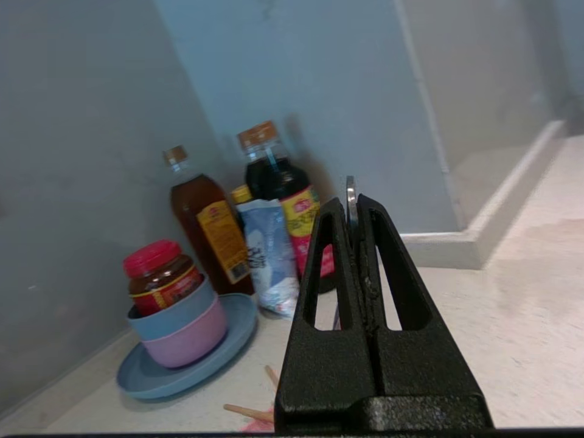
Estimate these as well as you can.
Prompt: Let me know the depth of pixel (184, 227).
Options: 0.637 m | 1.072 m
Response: 0.637 m

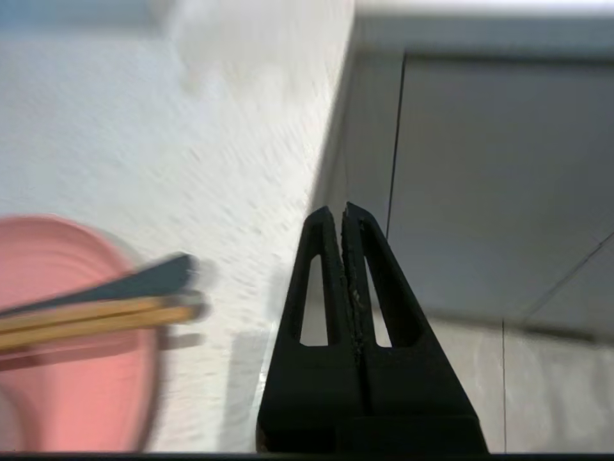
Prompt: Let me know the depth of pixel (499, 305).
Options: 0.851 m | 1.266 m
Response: 0.851 m

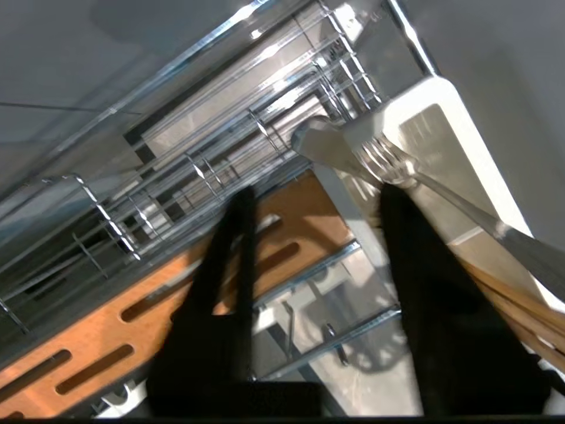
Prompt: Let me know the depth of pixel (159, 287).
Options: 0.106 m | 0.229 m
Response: 0.229 m

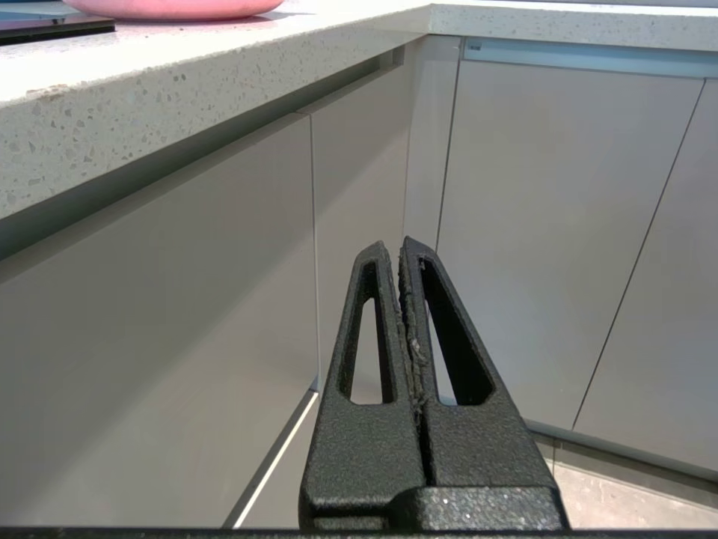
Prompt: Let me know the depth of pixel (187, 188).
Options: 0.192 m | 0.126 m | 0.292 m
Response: 0.292 m

